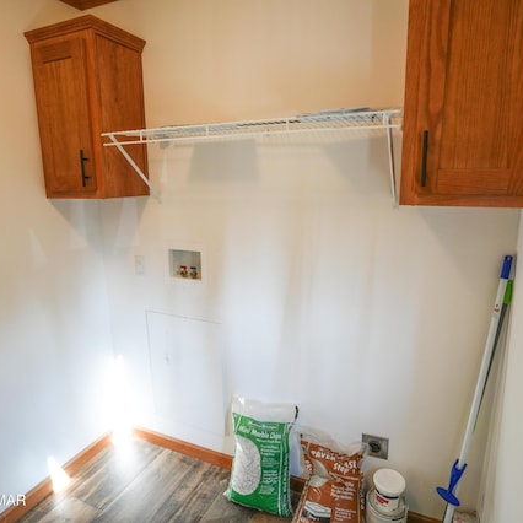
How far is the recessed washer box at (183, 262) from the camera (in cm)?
199.3
